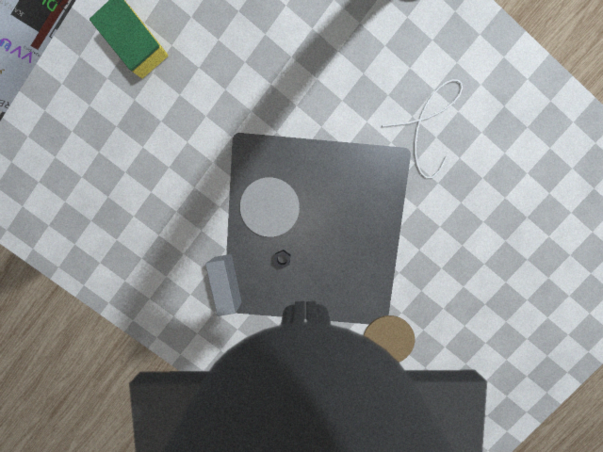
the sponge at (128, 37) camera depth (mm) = 338
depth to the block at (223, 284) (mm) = 366
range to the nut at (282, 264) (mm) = 398
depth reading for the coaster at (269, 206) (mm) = 390
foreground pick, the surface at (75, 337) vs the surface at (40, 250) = surface at (40, 250)
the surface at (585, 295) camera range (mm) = 411
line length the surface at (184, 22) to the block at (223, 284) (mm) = 401
